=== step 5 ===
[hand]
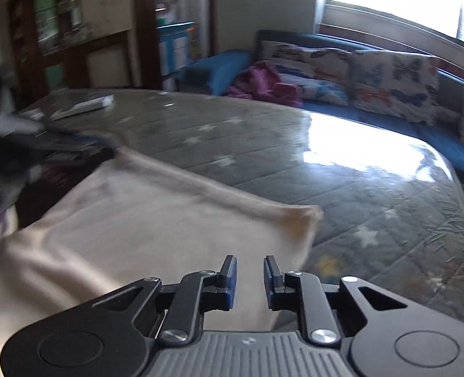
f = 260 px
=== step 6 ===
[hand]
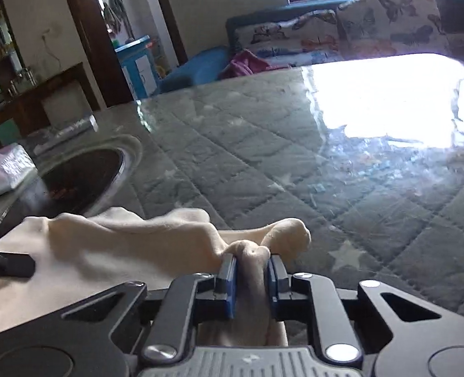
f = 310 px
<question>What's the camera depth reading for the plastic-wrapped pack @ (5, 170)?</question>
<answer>roughly 45.2 cm</answer>
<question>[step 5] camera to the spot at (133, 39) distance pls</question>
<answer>roughly 206.5 cm</answer>
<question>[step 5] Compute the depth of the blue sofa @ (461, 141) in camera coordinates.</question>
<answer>roughly 115.0 cm</answer>
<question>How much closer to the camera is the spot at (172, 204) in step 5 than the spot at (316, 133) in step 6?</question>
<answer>5.1 cm</answer>
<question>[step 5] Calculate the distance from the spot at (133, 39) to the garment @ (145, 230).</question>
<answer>roughly 253.5 cm</answer>
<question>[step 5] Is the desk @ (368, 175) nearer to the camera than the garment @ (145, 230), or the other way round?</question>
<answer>the garment</answer>
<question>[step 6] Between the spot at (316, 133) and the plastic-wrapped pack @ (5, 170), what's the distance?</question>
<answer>roughly 52.0 cm</answer>
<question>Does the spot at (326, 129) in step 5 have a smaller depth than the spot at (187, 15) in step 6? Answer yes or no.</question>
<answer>yes</answer>
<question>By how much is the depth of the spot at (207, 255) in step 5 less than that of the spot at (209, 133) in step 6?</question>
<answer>18.1 cm</answer>
